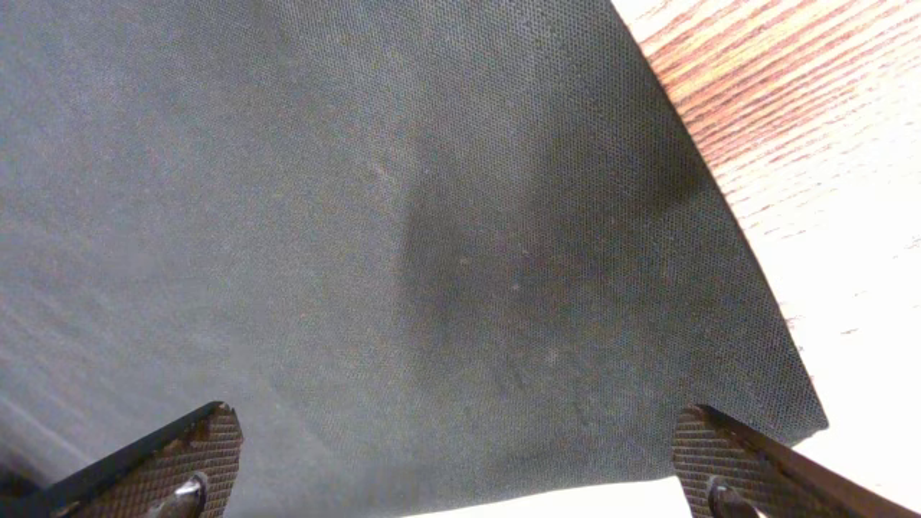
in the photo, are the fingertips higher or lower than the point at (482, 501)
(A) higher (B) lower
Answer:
(A)
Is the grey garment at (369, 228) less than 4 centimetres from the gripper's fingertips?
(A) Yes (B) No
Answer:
(B)
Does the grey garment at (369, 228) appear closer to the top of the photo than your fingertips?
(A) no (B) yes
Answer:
(B)
